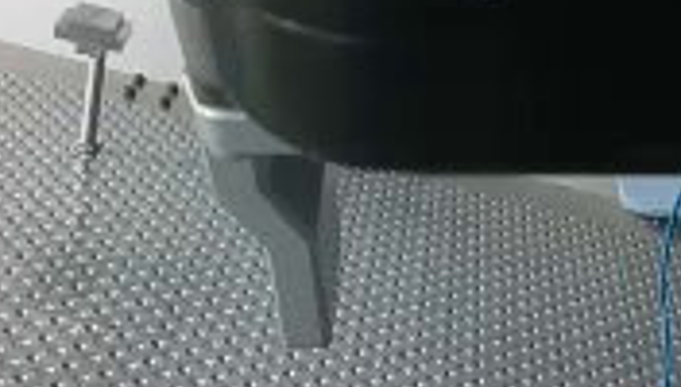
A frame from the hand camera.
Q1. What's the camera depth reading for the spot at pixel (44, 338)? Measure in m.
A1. about 0.697 meters

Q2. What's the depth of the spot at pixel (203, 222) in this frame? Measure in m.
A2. about 0.856 meters

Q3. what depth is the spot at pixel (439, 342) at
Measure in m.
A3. about 0.782 meters

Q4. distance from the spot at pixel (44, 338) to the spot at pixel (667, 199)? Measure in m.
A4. about 0.592 meters

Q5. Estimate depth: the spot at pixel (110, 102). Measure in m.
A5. about 1.001 meters

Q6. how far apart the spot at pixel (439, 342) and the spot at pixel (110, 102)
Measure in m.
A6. about 0.379 meters

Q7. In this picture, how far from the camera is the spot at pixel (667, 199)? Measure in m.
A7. about 1.051 meters

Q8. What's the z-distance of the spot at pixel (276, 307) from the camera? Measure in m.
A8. about 0.775 meters

